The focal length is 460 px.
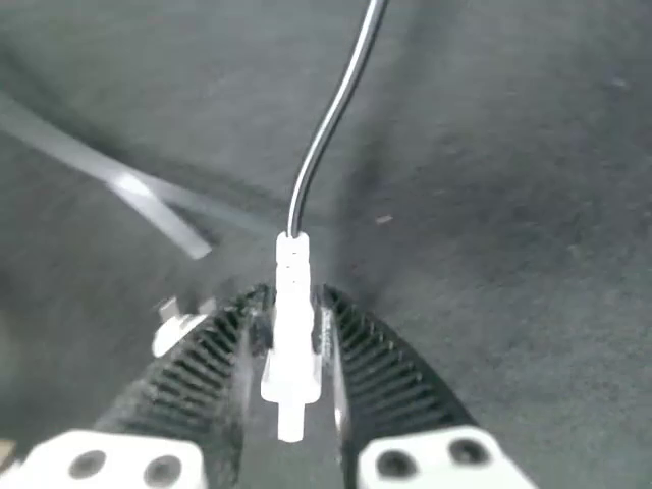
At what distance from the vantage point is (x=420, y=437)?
0.079m

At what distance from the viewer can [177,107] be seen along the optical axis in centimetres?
12.7

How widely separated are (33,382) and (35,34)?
13.0 cm

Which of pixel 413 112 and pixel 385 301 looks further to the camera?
pixel 385 301

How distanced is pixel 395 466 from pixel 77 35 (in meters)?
0.123

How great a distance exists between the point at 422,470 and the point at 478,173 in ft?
0.282

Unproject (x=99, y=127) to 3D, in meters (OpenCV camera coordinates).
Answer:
(-0.062, -0.031, 0.130)

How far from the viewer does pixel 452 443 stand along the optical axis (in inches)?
3.07

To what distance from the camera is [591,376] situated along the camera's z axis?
16.7cm

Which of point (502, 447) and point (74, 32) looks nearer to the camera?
point (74, 32)

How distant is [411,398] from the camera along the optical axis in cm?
9.0

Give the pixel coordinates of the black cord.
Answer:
(328,131)

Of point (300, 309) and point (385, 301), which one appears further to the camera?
point (385, 301)

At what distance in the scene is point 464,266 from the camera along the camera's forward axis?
0.147m

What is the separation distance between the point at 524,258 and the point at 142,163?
0.119 m

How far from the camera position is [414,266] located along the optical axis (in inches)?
5.82

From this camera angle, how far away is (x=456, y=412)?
86 mm

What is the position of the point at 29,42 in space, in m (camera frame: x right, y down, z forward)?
(-0.075, -0.050, 0.120)
